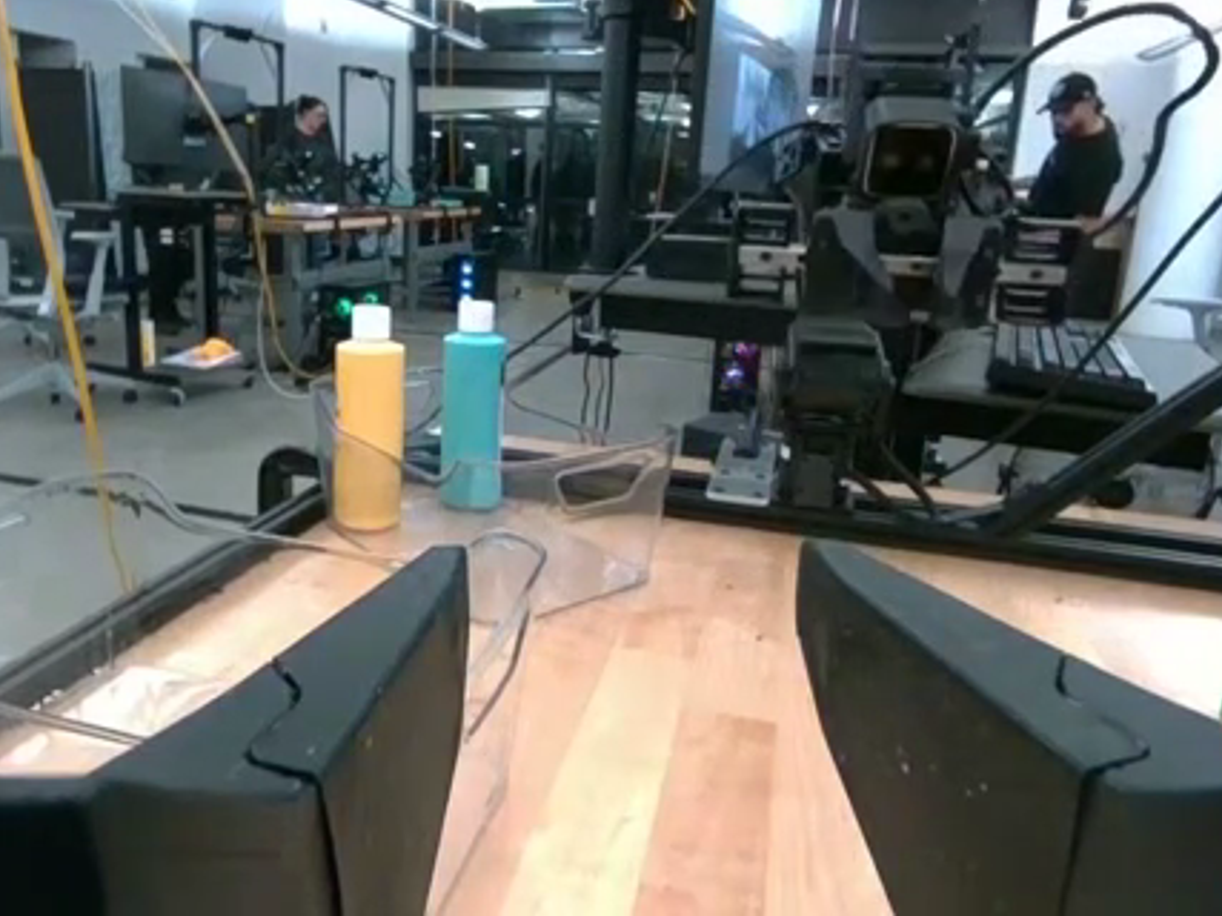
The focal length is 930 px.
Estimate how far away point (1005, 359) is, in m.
0.988
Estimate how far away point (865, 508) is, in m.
0.749
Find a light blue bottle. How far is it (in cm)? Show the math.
Location: (470, 344)
Edges: (470, 508), (476, 302)
Apparent size = sqrt((476 - 470)^2 + (508 - 302)^2) = 206 px
True size: about 16.2 cm
Distance from the camera = focal length * true size / apparent size = 930 * 16.2 / 206 = 73.1 cm
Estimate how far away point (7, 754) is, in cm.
40.9
